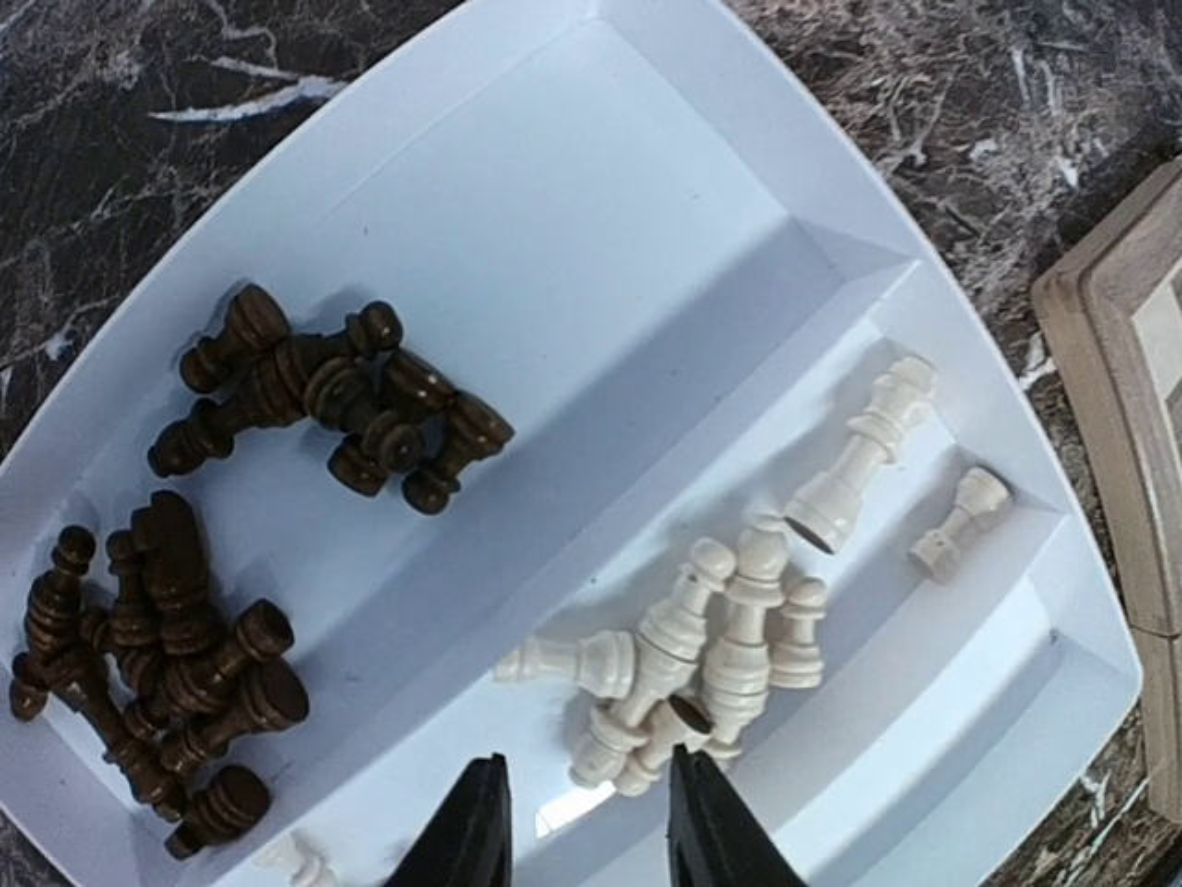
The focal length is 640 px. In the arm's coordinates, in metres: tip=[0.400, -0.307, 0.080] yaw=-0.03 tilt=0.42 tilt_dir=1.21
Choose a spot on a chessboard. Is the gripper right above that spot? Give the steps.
Chessboard: at (1110, 300)
Spot straight below the gripper: (559, 678)
Error right in the picture ~ 0.168 m
Error up in the picture ~ 0.095 m
Picture right, in the arm's axes = (cos(yaw), sin(yaw)) = (cos(-0.03), sin(-0.03)) = (1.000, -0.030)
Picture up, in the arm's axes = (-sin(yaw), cos(yaw)) = (0.030, 1.000)
Move = error right * picture right + error up * picture up = 0.168 * (1.000, -0.030) + 0.095 * (0.030, 1.000) = (0.171, 0.090) m
Goal = tip + move = (0.400, -0.307) + (0.171, 0.090) = (0.571, -0.217) m
Length of the move = sqrt(0.171**2 + 0.090**2) = 0.193 m
Lined up (within 0.02 m)? 0.193 >= 0.02, so no
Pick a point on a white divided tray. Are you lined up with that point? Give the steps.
White divided tray: at (610, 217)
Spot straight below the gripper: (559, 678)
Error right in the picture ~ 0.015 m
Error up in the picture ~ 0.107 m
Picture right, in the arm's axes = (cos(yaw), sin(yaw)) = (cos(-0.03), sin(-0.03)) = (1.000, -0.030)
Picture up, in the arm's axes = (-sin(yaw), cos(yaw)) = (0.030, 1.000)
Move = error right * picture right + error up * picture up = 0.015 * (1.000, -0.030) + 0.107 * (0.030, 1.000) = (0.018, 0.107) m
Goal = tip + move = (0.400, -0.307) + (0.018, 0.107) = (0.418, -0.200) m
Length of the move = sqrt(0.018**2 + 0.107**2) = 0.109 m
Lined up (within 0.02 m)? 0.109 >= 0.02, so no
